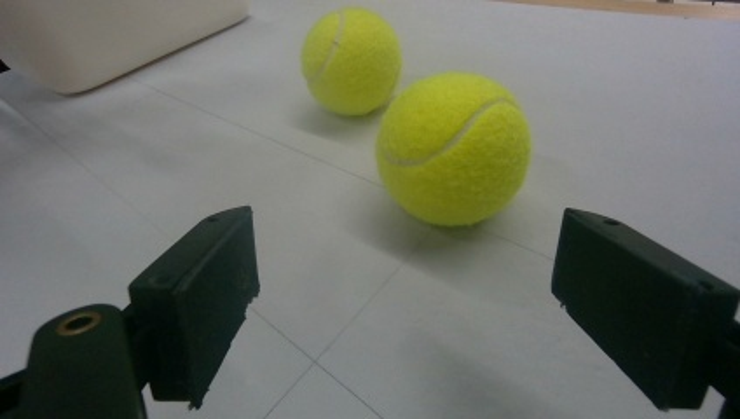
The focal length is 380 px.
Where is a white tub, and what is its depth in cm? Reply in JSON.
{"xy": [75, 42], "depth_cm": 32.7}
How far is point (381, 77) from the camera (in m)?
0.23
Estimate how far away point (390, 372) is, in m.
0.14
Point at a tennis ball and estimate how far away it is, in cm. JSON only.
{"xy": [452, 137], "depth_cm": 14.0}
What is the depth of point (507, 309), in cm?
14.8
